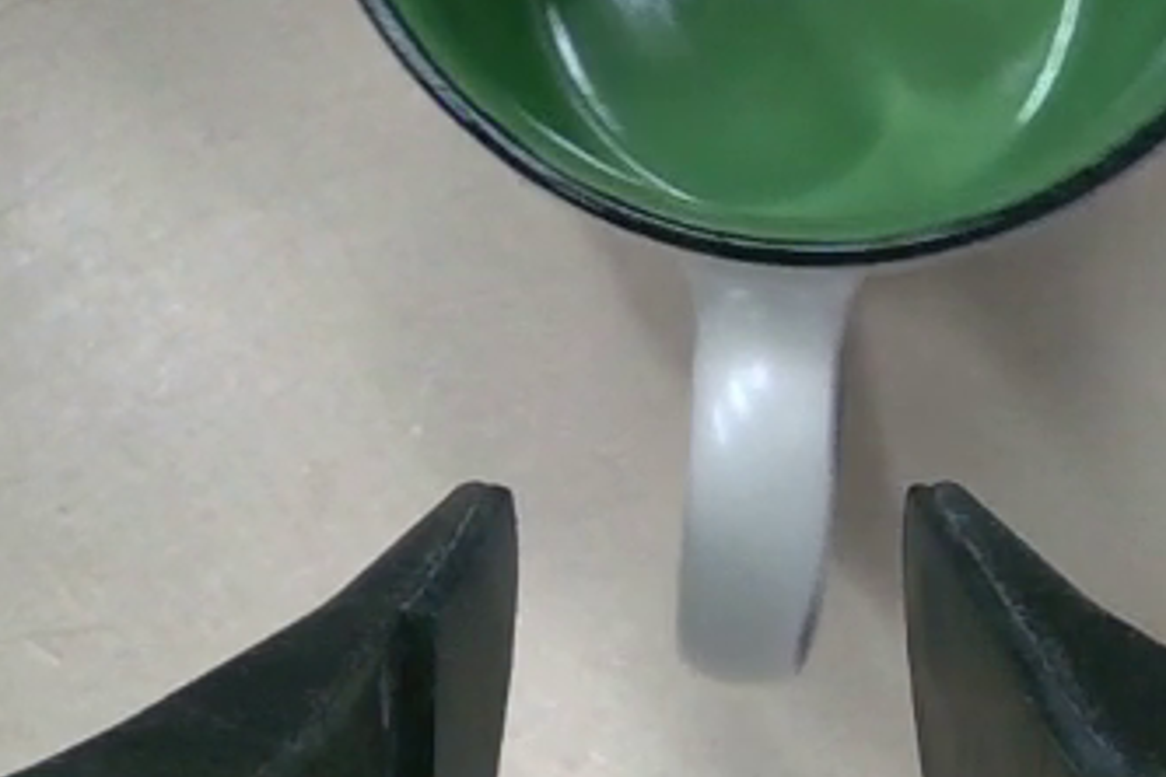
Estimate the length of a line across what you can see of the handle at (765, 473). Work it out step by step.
True size: about 1.5 cm
Edges: (689, 468), (836, 479)
Size in pixels = sqrt((836 - 689)^2 + (479 - 468)^2) = 147 px
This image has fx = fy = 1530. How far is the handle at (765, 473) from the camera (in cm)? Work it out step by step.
Distance = focal length * true size / size in pixels = 1530 * 1.5 / 147 = 15.6 cm
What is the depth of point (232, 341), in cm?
25.5
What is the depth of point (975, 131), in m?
0.23
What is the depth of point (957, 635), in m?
0.11
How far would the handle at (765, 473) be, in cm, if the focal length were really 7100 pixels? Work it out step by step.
Distance = focal length * true size / size in pixels = 7100 * 1.5 / 147 = 72.4 cm
